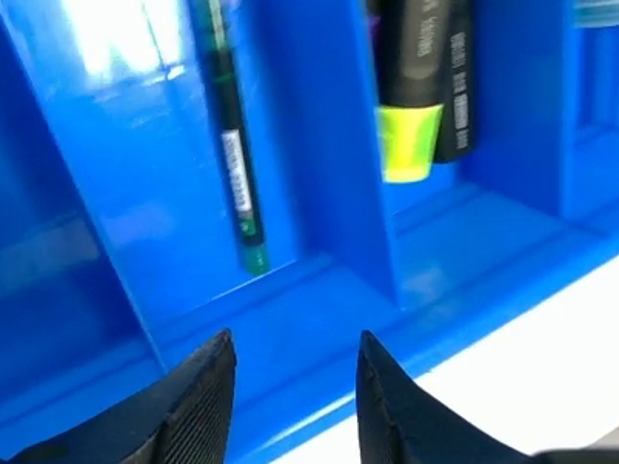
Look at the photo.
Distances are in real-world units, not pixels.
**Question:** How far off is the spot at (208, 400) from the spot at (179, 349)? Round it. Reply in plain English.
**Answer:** It's about 11 cm.

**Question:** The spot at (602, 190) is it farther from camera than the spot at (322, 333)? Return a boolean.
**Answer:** True

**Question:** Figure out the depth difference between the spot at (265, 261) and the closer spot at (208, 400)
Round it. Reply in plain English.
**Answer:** It's 13 cm farther away.

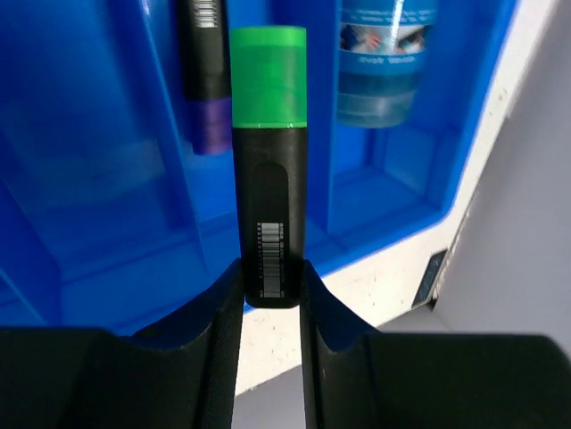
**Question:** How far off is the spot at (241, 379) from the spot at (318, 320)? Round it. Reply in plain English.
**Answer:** It's about 38 cm.

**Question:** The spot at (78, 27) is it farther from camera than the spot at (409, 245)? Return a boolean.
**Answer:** False

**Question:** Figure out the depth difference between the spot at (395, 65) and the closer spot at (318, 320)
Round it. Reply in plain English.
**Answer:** It's 10 cm farther away.

